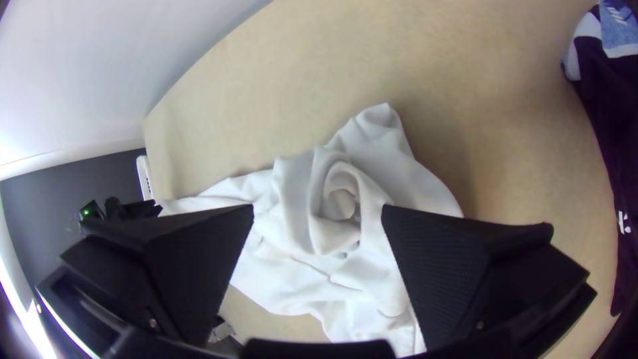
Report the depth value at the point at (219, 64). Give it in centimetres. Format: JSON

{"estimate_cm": 28.0}

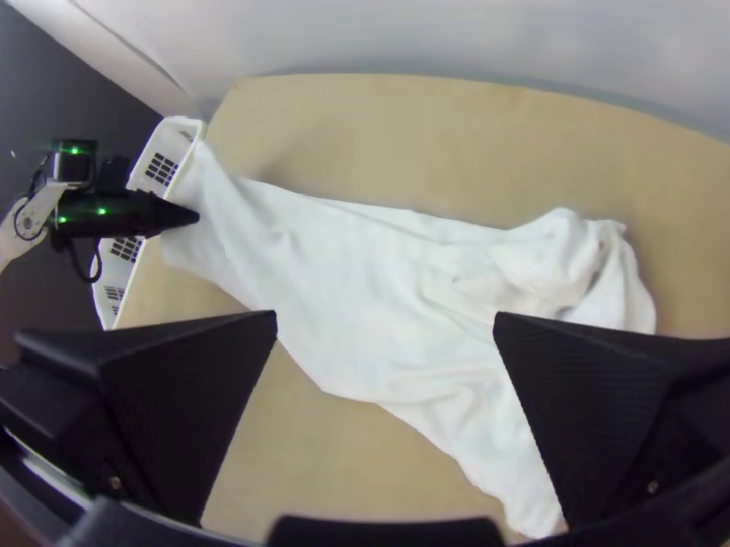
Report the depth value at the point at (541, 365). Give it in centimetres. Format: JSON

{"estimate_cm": 7.7}

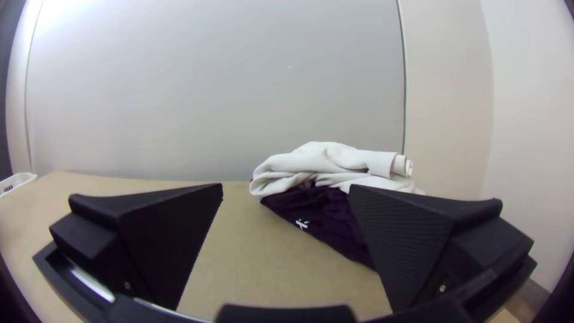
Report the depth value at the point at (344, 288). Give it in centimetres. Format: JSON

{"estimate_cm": 19.6}

